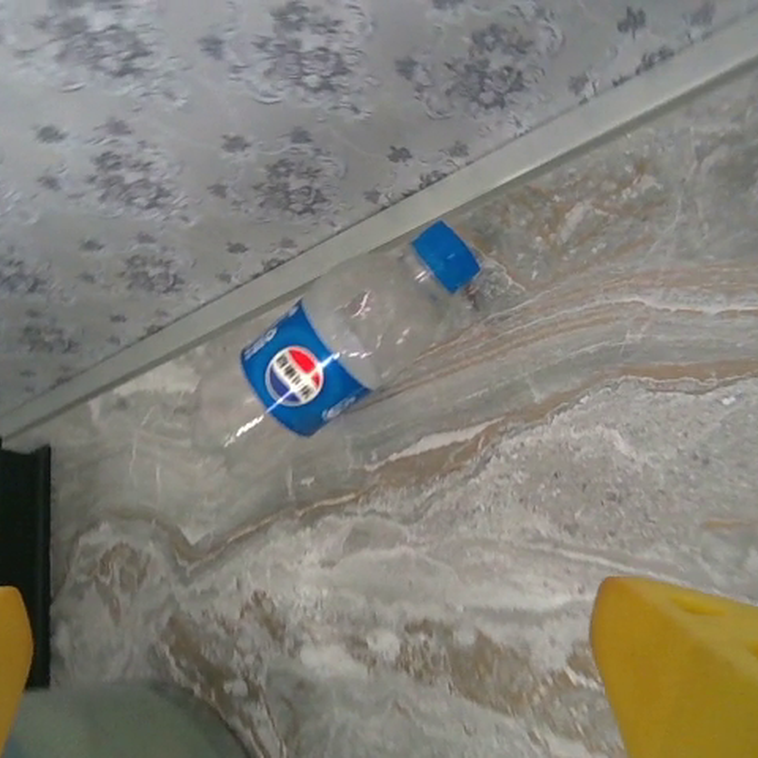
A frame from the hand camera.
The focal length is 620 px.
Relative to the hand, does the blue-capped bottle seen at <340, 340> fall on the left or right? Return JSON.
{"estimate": "right"}
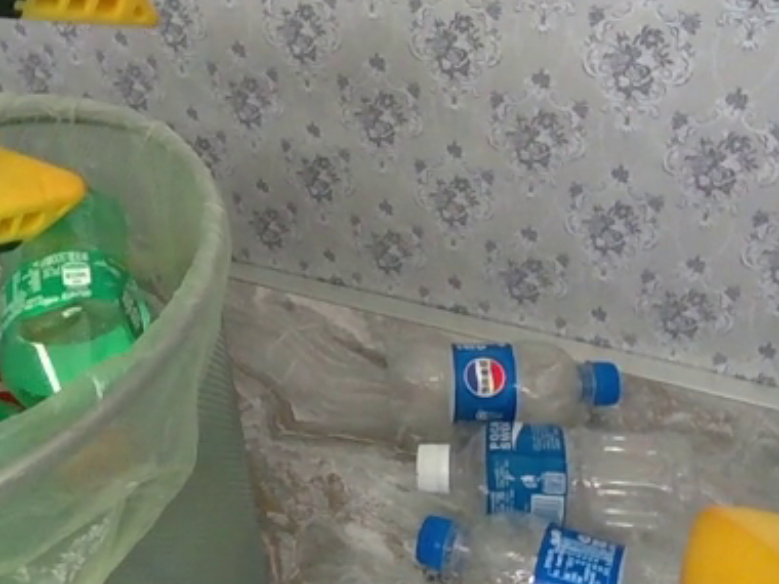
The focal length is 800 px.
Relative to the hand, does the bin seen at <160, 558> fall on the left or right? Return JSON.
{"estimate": "left"}
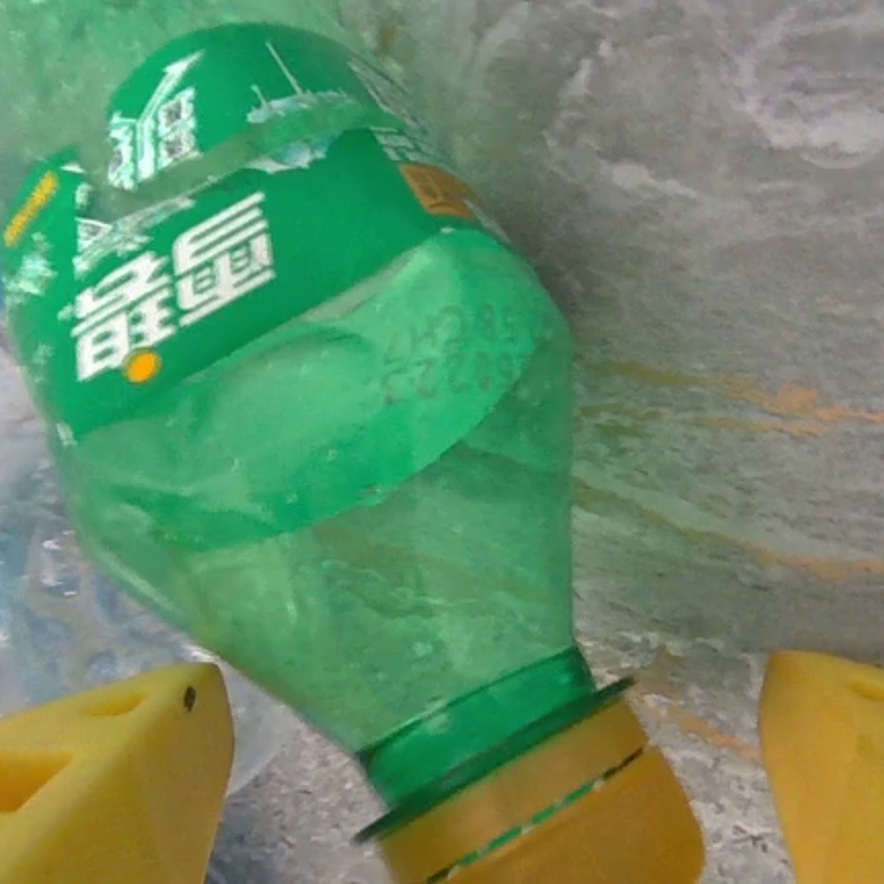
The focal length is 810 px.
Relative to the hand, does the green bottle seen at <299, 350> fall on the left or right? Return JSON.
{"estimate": "left"}
